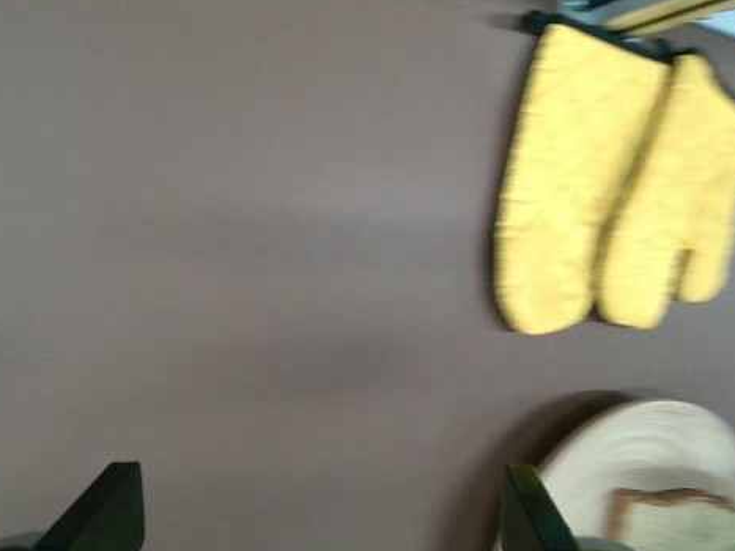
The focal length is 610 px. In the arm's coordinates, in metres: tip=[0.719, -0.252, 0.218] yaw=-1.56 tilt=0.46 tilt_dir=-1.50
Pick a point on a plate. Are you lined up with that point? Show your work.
Plate: at (608, 469)
Where the gripper would land: (179, 357)
Gap right in the image ≈ 0.353 m
Gap up in the image ≈ -0.138 m
Image right, in the arm's axes = (cos(yaw), sin(yaw)) = (cos(-1.56), sin(-1.56)) = (0.011, -1.000)
Image up, in the arm's axes = (-sin(yaw), cos(yaw)) = (1.000, 0.011)
Move = gap right · image right + gap up · image up = 0.353 · (0.011, -1.000) + (-0.138) · (1.000, 0.011) = (-0.134, -0.355) m
New position = tip + move = (0.719, -0.252) + (-0.134, -0.355) = (0.585, -0.607) m
Length of the move = √((-0.134)² + (-0.355)²) = 0.379 m
Lined up (within 0.02 m)? 0.379 ≥ 0.02, so no
